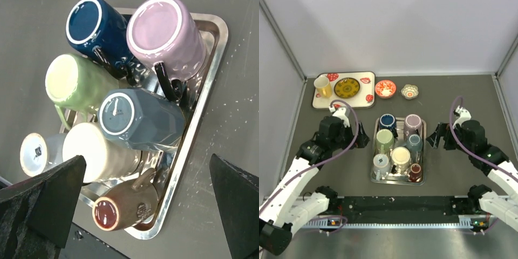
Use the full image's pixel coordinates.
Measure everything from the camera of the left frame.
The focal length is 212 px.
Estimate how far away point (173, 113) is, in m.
0.267
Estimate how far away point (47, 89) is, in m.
0.327
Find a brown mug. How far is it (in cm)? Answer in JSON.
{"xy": [126, 205], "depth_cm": 26.6}
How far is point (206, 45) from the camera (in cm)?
29.8
